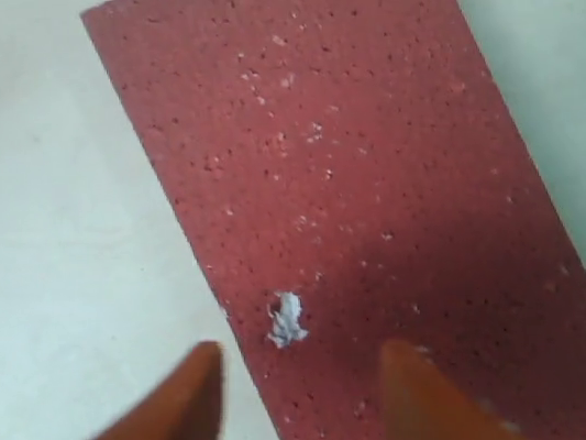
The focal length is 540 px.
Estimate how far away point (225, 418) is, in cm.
21.9
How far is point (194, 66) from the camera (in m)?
0.17
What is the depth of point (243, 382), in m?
0.22
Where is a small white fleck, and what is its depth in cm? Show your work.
Position in the image: (286, 319)
Endpoints: (278, 292), (290, 344)
Span in the image = sqrt((290 - 278)^2 + (344 - 292)^2) = 53 px
Physical span: about 1.6 cm
Distance from the camera = focal length * physical span / span in the image = 540 * 1.6 / 53 = 16.3 cm
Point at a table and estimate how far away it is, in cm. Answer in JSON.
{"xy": [46, 275], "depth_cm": 21.6}
